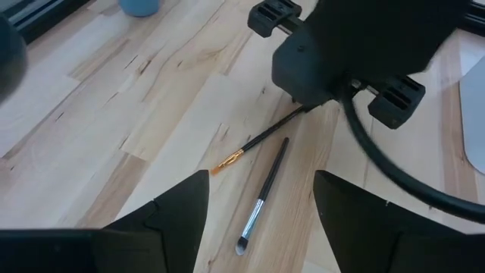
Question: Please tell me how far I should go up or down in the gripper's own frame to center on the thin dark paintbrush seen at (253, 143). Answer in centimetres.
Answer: Down 4.5 cm.

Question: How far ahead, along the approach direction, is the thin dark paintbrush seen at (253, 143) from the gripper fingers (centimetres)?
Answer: 16.3 cm.

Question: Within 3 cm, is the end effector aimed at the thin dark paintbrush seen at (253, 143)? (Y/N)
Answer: N.

